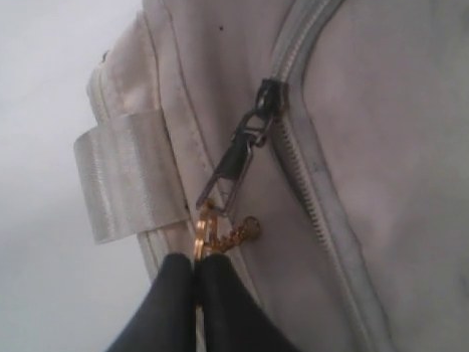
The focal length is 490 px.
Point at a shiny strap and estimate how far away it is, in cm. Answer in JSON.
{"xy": [133, 192], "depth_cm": 16.4}
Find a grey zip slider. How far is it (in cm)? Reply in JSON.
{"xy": [231, 160], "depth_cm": 16.4}
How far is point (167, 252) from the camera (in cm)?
16.3
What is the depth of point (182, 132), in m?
0.166
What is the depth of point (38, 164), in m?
0.323
